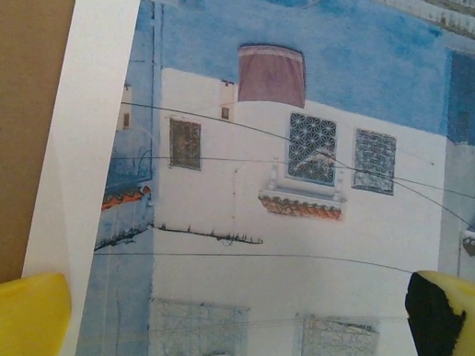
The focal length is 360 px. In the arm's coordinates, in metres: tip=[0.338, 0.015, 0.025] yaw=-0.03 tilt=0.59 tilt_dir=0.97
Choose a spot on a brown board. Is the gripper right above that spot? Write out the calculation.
Brown board: at (2, 74)
Where the gripper would land: (224, 274)
Gap right in the picture ≈ -0.058 m
Gap up in the picture ≈ 0.056 m
Picture right, in the arm's axes = (cos(yaw), sin(yaw)) = (cos(-0.03), sin(-0.03)) = (1.000, -0.030)
Picture up, in the arm's axes = (-sin(yaw), cos(yaw)) = (0.030, 1.000)
Move = gap right × picture right + gap up × picture up = -0.058 × (1.000, -0.030) + 0.056 × (0.030, 1.000) = (-0.056, 0.058) m
Target = tip + move = (0.338, 0.015) + (-0.056, 0.058) = (0.282, 0.073) m
Length of the move = √((-0.056)² + 0.058²) = 0.081 m
Lined up (within 0.02 m)? 0.081 ≥ 0.02, so no
